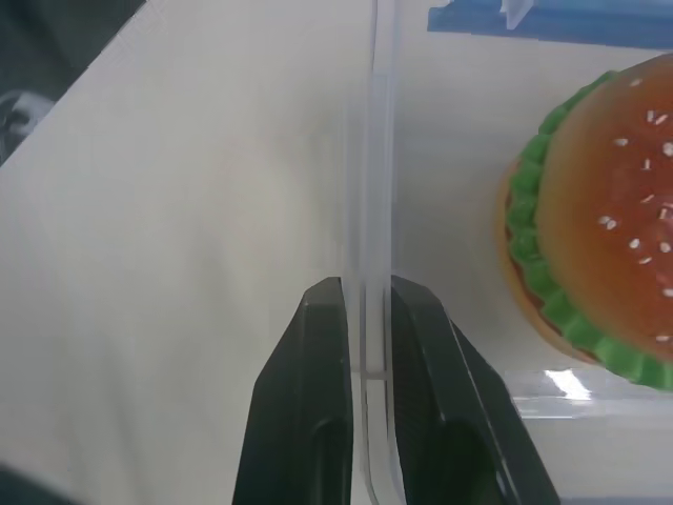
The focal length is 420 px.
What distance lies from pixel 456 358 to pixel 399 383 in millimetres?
14

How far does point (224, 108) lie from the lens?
0.17 m

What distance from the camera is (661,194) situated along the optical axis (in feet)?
0.30

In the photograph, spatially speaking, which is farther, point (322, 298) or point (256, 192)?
point (256, 192)

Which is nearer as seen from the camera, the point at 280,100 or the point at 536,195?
the point at 536,195

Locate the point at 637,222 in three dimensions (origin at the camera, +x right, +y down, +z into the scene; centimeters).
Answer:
(7.0, -0.7, 9.5)

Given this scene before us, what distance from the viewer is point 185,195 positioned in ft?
0.56

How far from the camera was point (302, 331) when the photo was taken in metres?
0.07

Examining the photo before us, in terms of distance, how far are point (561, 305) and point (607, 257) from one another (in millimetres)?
21

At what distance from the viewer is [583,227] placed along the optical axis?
10.5 cm

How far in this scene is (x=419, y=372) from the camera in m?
0.07

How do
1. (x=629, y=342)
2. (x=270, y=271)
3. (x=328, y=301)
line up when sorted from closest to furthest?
(x=328, y=301) < (x=629, y=342) < (x=270, y=271)

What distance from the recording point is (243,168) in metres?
0.17

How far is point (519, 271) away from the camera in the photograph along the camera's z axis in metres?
0.13

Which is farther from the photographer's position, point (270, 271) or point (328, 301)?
point (270, 271)

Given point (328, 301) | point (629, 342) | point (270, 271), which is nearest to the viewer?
point (328, 301)

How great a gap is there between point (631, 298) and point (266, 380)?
9.4 cm

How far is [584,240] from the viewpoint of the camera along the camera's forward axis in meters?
0.10

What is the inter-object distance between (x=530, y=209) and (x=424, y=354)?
0.08 m

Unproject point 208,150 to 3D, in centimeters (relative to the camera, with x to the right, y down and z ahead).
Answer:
(-5.4, -4.3, 17.4)

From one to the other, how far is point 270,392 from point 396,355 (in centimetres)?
2.6

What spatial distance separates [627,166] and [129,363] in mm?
174

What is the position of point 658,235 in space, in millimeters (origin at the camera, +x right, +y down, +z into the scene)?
(73, -4, 93)
